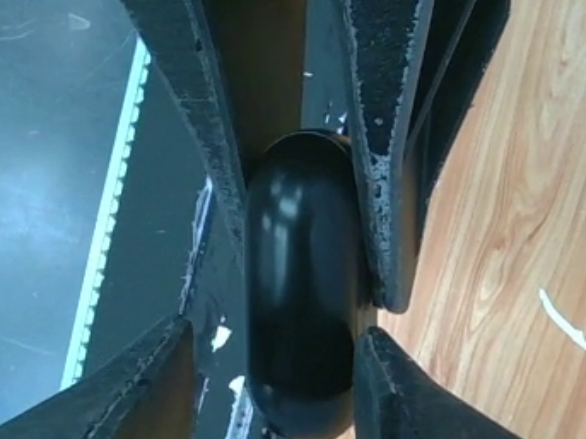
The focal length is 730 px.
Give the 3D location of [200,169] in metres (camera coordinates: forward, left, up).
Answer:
(0.398, 0.049, 0.026)

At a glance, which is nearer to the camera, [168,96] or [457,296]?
[457,296]

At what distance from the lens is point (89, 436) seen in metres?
0.09

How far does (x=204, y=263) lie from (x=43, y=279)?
107 mm

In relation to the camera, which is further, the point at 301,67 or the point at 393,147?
the point at 301,67

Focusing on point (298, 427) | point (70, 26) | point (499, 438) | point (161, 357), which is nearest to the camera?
point (499, 438)

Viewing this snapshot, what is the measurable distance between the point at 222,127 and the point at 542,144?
0.23m

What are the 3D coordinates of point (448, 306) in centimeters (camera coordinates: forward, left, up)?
(35.3, -7.5, -4.2)

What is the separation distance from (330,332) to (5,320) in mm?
353

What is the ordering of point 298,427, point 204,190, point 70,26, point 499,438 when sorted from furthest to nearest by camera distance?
point 70,26 > point 204,190 > point 298,427 > point 499,438

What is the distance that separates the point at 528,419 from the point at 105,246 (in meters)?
0.24

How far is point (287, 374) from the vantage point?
143mm

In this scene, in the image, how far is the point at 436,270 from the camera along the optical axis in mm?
356

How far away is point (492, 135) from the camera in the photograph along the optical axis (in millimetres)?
347

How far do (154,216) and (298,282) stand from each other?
0.911 ft

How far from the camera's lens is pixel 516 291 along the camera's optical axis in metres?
0.34

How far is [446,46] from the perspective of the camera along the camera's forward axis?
14.8cm

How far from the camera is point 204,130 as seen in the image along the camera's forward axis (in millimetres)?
148

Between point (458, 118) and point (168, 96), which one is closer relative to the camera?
point (458, 118)

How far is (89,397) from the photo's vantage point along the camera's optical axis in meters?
0.10

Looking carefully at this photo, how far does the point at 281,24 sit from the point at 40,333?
1.065 feet

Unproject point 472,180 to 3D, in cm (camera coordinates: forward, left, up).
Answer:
(35.0, -8.6, 1.8)

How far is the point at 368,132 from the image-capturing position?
13.6 cm
